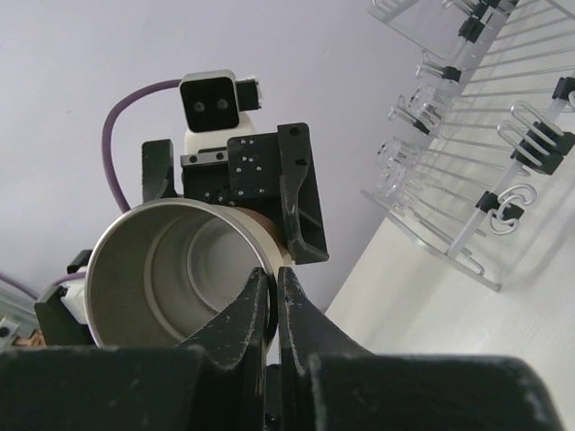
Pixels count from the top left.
As for the spot at pixel (463, 162) and the spot at pixel (179, 330), the farther away is the spot at pixel (463, 162).
The distance between the camera and the spot at pixel (339, 169) comes out to 785 mm.
Of the spot at pixel (220, 40) and the spot at pixel (451, 10), the one with the larger depth is the spot at pixel (220, 40).
The actual distance between the spot at pixel (463, 162) and the spot at pixel (451, 10) is close to 253 mm.
In this image, the depth of the spot at pixel (538, 355) is roughly 319 mm.
The camera is separated from the spot at pixel (462, 18) by 617 mm.
